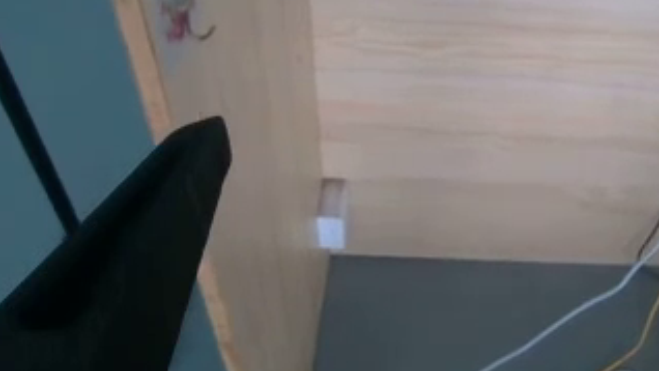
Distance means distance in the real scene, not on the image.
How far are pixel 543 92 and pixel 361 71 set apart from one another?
25.2 centimetres

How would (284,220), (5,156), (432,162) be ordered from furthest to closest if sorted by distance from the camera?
(5,156) > (432,162) > (284,220)

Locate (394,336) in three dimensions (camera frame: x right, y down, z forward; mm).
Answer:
(110, 248, 1139)

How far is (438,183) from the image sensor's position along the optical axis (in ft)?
3.58

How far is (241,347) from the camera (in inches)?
23.78

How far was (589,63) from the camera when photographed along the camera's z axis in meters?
0.89

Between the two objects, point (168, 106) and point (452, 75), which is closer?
point (168, 106)

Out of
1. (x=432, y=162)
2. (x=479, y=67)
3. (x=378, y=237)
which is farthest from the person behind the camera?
(x=378, y=237)

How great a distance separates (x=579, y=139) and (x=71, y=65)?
3.703 feet

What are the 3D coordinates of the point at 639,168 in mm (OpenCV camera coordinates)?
(479, -22, 1025)

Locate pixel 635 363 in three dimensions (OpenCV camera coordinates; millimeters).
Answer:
(496, 293, 1081)

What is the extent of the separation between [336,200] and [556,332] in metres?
0.43

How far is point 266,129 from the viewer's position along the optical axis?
649 mm

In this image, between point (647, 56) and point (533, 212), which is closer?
point (647, 56)

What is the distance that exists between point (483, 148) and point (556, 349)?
1.187 feet

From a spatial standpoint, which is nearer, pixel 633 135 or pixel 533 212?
pixel 633 135

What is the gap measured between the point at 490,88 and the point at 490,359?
1.466ft

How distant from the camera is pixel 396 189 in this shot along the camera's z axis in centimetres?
110.7

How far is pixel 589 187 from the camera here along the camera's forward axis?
1064 millimetres

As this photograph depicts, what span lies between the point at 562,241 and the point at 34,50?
1.21 m

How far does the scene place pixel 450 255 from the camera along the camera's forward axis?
4.018 feet

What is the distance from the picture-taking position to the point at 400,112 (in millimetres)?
986

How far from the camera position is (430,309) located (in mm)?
1166
